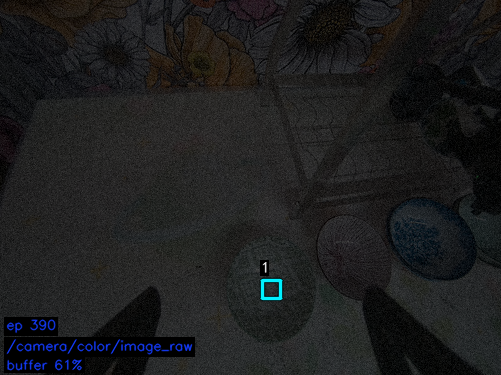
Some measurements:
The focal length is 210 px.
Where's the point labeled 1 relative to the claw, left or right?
Right
